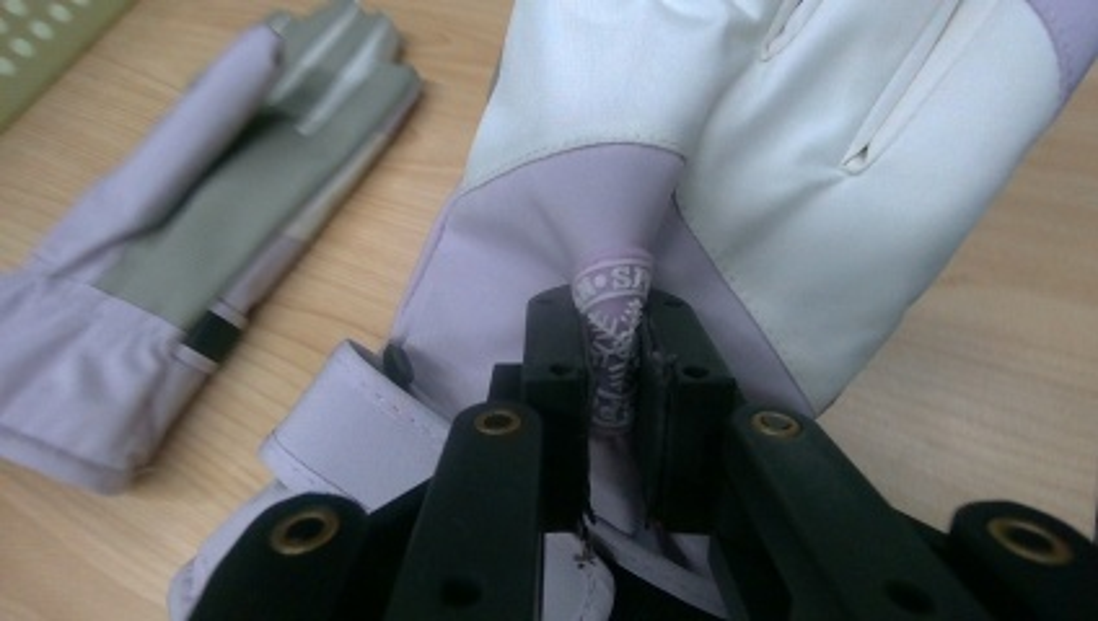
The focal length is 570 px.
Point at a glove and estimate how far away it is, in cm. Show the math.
Position in the image: (143, 280)
Edges: (111, 176), (267, 292)
Size in pixels = sqrt((267 - 111)^2 + (292 - 176)^2) = 194 px
Physical size ≈ 7.7 cm
Depth = focal length * physical size / size in pixels = 570 * 7.7 / 194 = 22.6 cm
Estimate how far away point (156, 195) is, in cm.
22.6
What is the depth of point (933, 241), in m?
0.10
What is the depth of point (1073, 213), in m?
0.20
